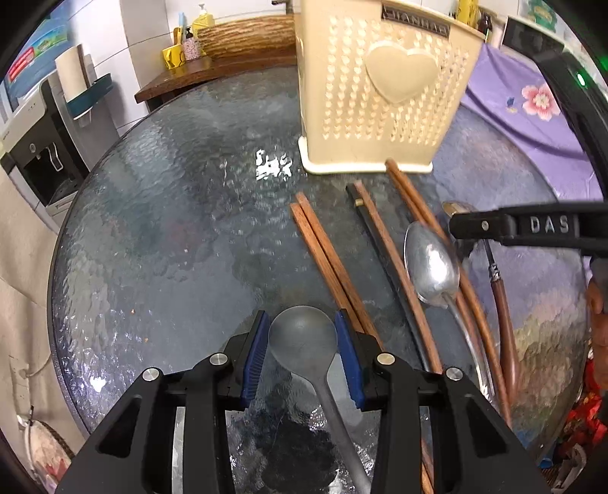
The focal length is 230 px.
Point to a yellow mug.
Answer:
(173,57)

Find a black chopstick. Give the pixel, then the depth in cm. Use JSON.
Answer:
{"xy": [380, 251], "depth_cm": 15.2}

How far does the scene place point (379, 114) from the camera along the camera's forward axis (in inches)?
5.82

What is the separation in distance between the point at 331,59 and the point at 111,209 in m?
0.25

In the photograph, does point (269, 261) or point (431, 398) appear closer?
point (431, 398)

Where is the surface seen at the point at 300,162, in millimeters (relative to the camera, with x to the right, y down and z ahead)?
(-3, -88, 207)

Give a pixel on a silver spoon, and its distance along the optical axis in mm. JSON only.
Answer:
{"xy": [433, 266], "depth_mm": 130}

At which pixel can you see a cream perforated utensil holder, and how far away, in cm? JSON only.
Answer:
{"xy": [380, 114], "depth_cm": 14.8}

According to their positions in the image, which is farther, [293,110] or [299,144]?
[293,110]

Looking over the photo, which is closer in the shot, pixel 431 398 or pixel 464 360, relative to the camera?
pixel 431 398

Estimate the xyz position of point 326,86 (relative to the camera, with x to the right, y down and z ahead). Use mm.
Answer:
(15, -113, 127)

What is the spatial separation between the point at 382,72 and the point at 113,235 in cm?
26.2

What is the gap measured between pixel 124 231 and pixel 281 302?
16.5 centimetres

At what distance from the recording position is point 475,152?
0.24m

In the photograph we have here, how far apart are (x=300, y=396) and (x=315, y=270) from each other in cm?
7.8

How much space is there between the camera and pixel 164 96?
51.7 cm

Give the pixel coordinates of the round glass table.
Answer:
[171,228]

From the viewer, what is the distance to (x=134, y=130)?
11.24 inches

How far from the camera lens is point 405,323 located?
0.430 feet

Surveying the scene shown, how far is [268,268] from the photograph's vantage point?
0.496ft

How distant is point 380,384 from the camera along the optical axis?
0.222ft

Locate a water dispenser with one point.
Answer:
(38,152)

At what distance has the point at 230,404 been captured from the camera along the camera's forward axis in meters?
0.06
